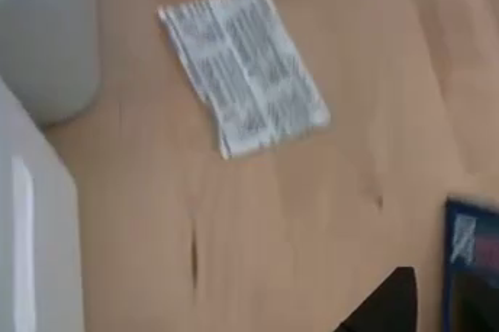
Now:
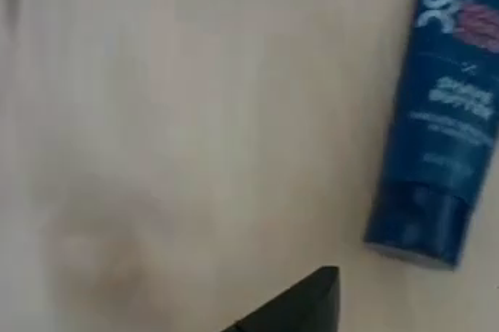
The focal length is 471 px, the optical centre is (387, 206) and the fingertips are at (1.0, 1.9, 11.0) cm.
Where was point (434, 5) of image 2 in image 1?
[458, 246]
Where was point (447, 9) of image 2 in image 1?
[467, 247]
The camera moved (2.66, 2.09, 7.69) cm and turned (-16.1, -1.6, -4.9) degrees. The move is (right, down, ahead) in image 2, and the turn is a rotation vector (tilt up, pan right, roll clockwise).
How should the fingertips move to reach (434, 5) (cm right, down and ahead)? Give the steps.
Match in image 1: (458, 246)
Lens distortion: small
Without the rotation = (458, 246) rotated by (16.1, 1.6, 4.9) degrees = (475, 119)
Shift in y = 119 - 5 = 114 px
Pixels from centre = 119 - 206 = -87 px
Depth = (focal length × move down - pixels from centre × move ahead) / shift = (471 × 2.09 - (-87) × 7.69) / 114 = (984.39 - (-669.03)) / 114 = 1653.42 / 114 = 14.5 cm
Right of the camera = (x - centre x) × depth / focal length = (434 - 387) × 14.5 / 471 = 1.4 cm
Down from the camera = (y - centre y) × depth / focal length = (5 - 206) × 14.5 / 471 = -6.2 cm
Offset = (right, down, depth) - fingertips = (1.4, -6.2, 14.5) - (1.0, 1.9, 11.0) = (0.4, -8.1, 3.5) cm
Is that point where the fingertips would close? no
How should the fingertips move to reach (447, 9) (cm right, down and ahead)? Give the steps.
Match in image 1: (467, 247)
Lens distortion: small
Without the rotation = (467, 247) rotated by (16.1, 1.6, 4.9) degrees = (484, 121)
Shift in y = 121 - 9 = 112 px
Pixels from centre = 121 - 206 = -85 px
Depth = (focal length × move down - pixels from centre × move ahead) / shift = (471 × 2.09 - (-85) × 7.69) / 112 = (984.39 - (-653.65)) / 112 = 1638.04 / 112 = 14.6 cm
Right of the camera = (x - centre x) × depth / focal length = (447 - 387) × 14.6 / 471 = 1.9 cm
Down from the camera = (y - centre y) × depth / focal length = (9 - 206) × 14.6 / 471 = -6.1 cm
Offset = (right, down, depth) - fingertips = (1.9, -6.1, 14.6) - (1.0, 1.9, 11.0) = (0.9, -8.0, 3.6) cm
Is that point where the fingertips would close? no
